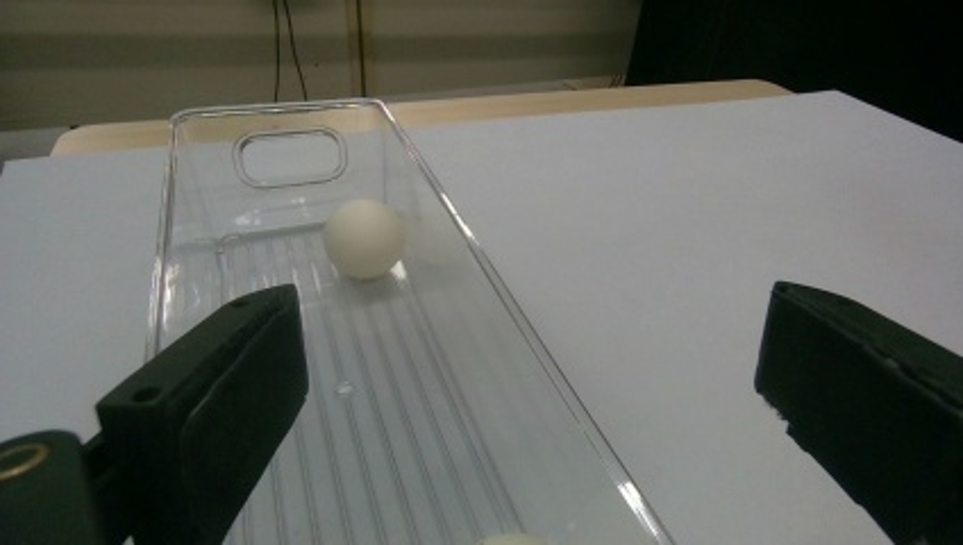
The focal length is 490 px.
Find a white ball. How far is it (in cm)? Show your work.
Pixel: (366, 225)
Edge pixels: (325, 239), (403, 239)
Span in pixels = 403 - 325 = 78 px
Real span ≈ 3.9 cm
Distance from the camera = focal length × real span / span in pixels = 490 × 3.9 / 78 = 24.5 cm
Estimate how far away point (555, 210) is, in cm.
33.2
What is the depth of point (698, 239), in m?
0.32
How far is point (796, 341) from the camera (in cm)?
7.5
